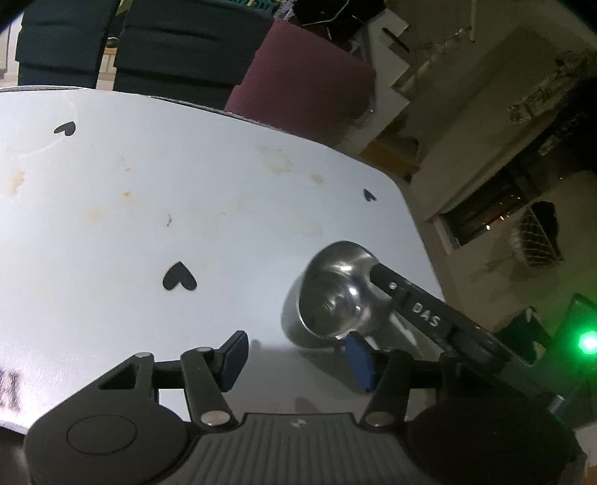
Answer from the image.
foreground pick, the tabletop at 149,209 vs pixel 392,76: The tabletop at 149,209
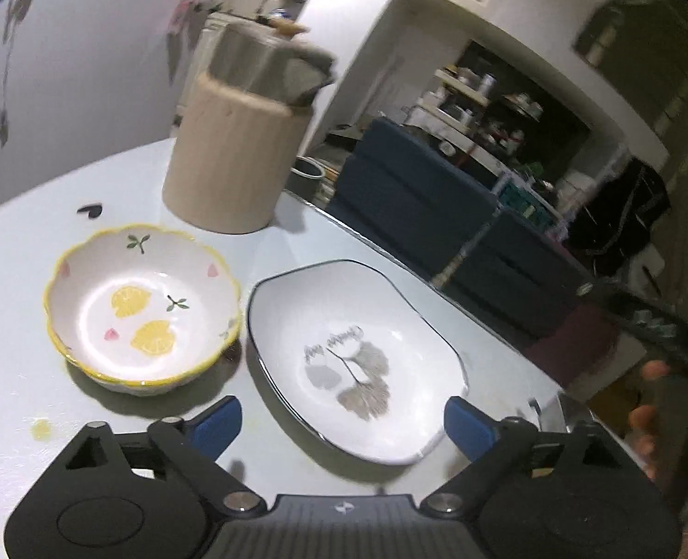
foreground pick, the lemon bowl at 143,307 vs the tall beige canister at 233,168: The lemon bowl
